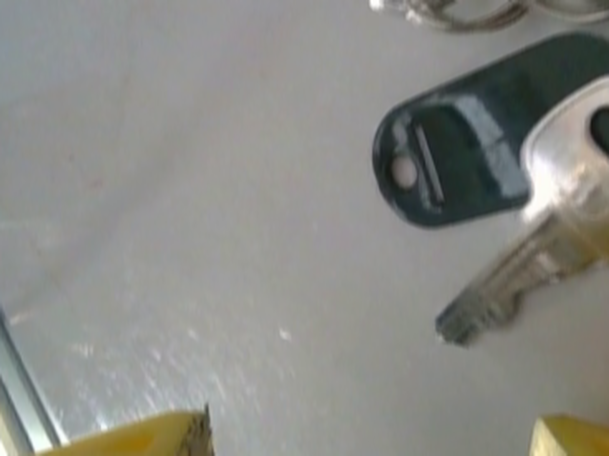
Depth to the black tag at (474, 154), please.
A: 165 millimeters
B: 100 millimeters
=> B
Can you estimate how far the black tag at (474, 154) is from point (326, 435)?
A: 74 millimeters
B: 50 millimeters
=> A
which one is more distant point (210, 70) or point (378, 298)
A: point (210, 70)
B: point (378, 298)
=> A
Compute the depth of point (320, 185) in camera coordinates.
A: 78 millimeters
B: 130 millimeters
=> B
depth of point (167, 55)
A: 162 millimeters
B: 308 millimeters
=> A
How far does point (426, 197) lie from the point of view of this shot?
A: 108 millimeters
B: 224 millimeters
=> A
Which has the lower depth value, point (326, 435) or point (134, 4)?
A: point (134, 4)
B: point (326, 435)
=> B
